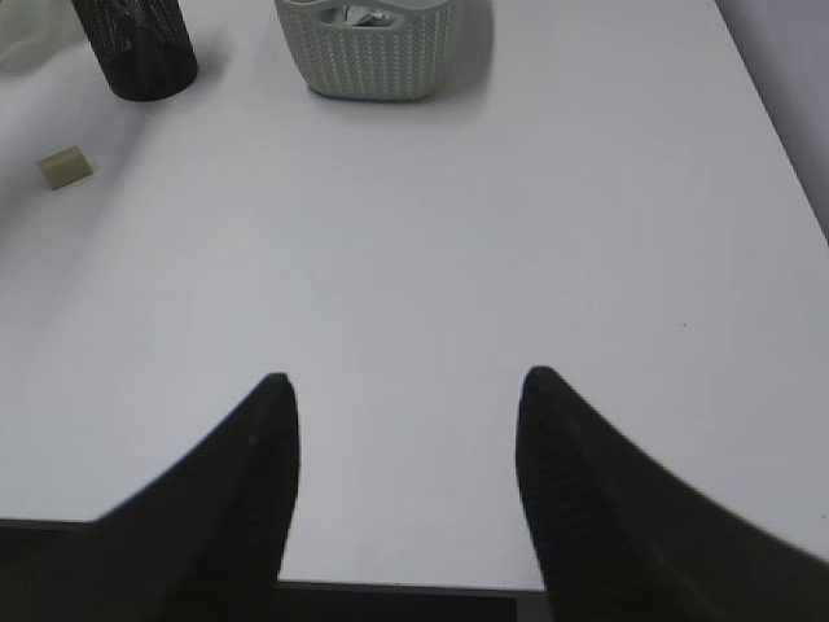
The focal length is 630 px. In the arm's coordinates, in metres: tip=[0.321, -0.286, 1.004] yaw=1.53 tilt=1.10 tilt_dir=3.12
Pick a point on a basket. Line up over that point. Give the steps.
Basket: at (395, 61)
Where the gripper would land: below the image
Offset right in the image ≈ -0.011 m
Offset up in the image ≈ 0.387 m
Image right, in the arm's axes = (cos(yaw), sin(yaw)) = (cos(1.53), sin(1.53)) = (0.041, 0.999)
Image up, in the arm's axes = (-sin(yaw), cos(yaw)) = (-0.999, 0.041)
Move = offset right × image right + offset up × image up = -0.011 × (0.041, 0.999) + 0.387 × (-0.999, 0.041) = (-0.387, 0.005) m
New position = tip + move = (0.321, -0.286) + (-0.387, 0.005) = (-0.066, -0.281) m
Distance to move = √((-0.387)² + 0.005²) = 0.387 m
Lined up to begin with (within 0.02 m)? 0.387 ≥ 0.02, so no
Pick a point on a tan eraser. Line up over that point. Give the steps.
Tan eraser: at (68, 167)
Where the gripper would land: below the image
Offset right in the image ≈ -0.254 m
Offset up in the image ≈ 0.312 m
Image right, in the arm's axes = (cos(yaw), sin(yaw)) = (cos(1.53), sin(1.53)) = (0.041, 0.999)
Image up, in the arm's axes = (-sin(yaw), cos(yaw)) = (-0.999, 0.041)
Move = offset right × image right + offset up × image up = -0.254 × (0.041, 0.999) + 0.312 × (-0.999, 0.041) = (-0.322, -0.241) m
New position = tip + move = (0.321, -0.286) + (-0.322, -0.241) = (-0.001, -0.527) m
Distance to move = √((-0.322)² + (-0.241)²) = 0.402 m
Lined up to begin with (within 0.02 m)? 0.402 ≥ 0.02, so no
